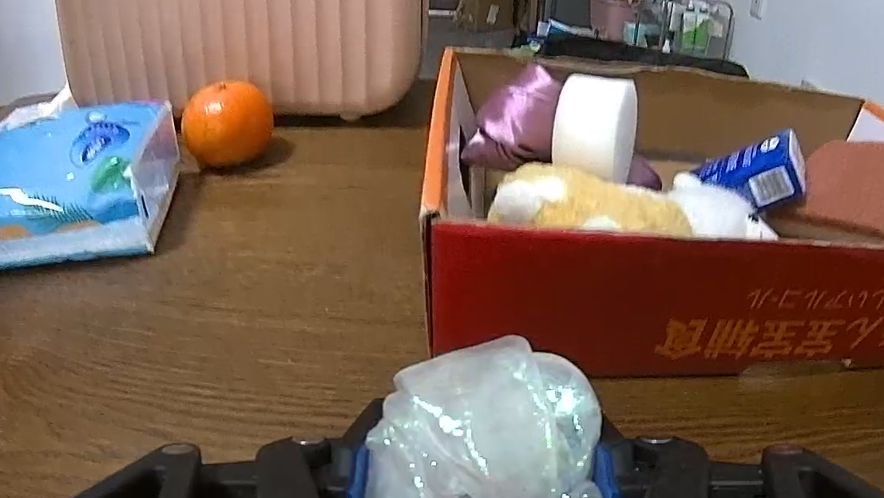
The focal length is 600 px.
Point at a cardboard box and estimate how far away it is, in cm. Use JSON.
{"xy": [486, 8], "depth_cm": 383.3}
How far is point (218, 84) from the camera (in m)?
0.35
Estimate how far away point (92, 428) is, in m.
0.19
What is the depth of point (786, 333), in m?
0.22
